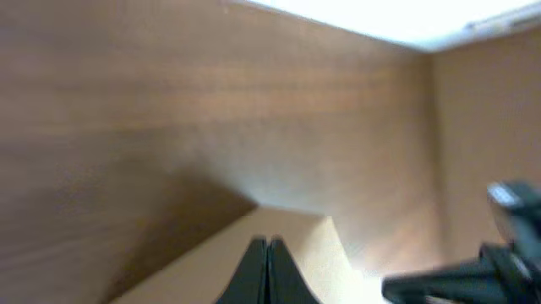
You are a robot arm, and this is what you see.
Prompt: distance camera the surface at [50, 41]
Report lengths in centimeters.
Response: approximately 20.6 cm

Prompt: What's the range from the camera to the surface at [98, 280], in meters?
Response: approximately 0.221 m

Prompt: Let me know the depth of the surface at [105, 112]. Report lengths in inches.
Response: approximately 9.0 in

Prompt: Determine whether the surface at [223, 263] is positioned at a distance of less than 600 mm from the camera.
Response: yes

